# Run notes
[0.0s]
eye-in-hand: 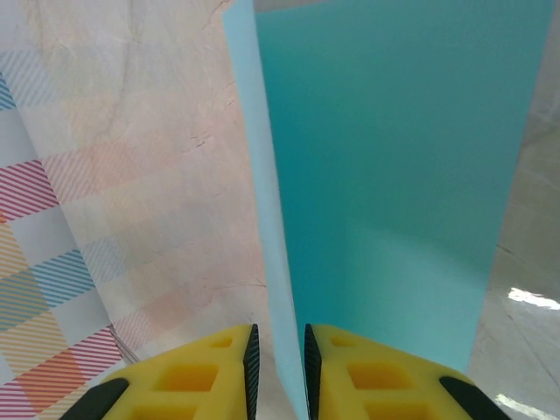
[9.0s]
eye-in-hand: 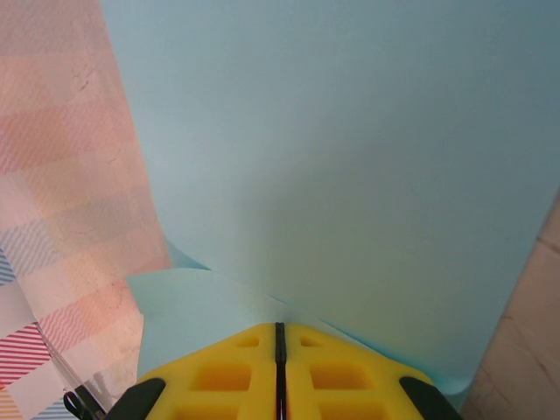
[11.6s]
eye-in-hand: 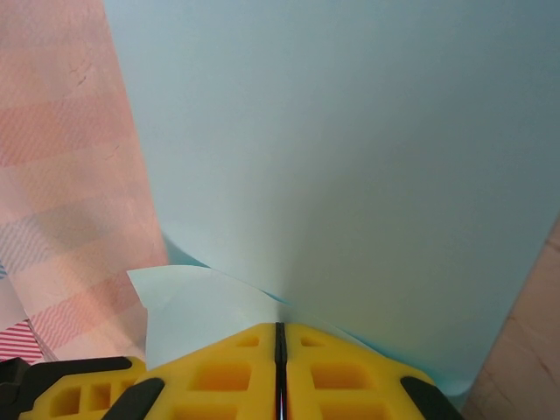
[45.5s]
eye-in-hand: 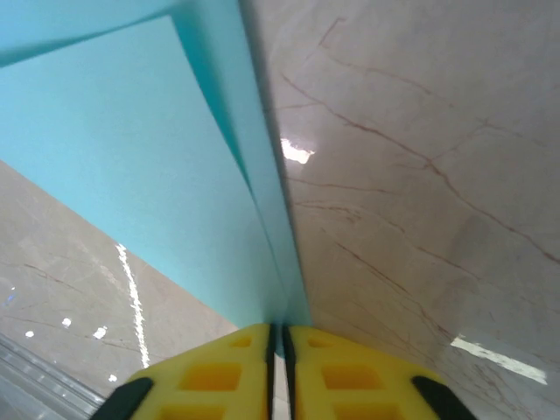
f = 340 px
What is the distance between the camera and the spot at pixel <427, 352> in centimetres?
7.5 centimetres

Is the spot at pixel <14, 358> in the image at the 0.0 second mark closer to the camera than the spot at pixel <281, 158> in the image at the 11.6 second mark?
No

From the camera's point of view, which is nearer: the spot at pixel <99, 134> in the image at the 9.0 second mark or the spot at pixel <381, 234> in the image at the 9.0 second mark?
The spot at pixel <381, 234> in the image at the 9.0 second mark

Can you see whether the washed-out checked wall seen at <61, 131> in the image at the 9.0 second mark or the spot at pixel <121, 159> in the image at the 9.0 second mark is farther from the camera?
The washed-out checked wall seen at <61, 131> in the image at the 9.0 second mark

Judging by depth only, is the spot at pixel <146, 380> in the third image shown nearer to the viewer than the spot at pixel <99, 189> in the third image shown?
Yes

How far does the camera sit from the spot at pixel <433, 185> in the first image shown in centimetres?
9.5 centimetres

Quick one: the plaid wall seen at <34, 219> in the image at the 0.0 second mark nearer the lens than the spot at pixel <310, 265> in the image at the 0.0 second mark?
No

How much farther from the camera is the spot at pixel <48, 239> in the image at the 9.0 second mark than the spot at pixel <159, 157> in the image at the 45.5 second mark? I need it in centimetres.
18.7 centimetres

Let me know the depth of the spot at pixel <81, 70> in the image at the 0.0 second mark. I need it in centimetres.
26.1 centimetres

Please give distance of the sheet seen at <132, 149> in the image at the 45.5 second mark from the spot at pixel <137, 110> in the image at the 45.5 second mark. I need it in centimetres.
1.0 centimetres

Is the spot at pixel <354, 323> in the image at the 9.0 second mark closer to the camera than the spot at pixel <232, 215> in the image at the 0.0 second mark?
Yes

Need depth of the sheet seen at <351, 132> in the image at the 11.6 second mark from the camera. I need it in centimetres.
5.9 centimetres

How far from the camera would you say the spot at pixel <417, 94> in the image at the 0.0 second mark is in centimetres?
8.8 centimetres

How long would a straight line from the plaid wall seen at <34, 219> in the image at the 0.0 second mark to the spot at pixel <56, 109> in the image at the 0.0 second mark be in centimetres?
33.5 centimetres

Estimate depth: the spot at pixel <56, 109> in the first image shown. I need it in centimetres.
36.0 centimetres

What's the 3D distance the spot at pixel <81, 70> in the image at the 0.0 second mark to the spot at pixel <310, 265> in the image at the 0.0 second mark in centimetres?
23.9 centimetres

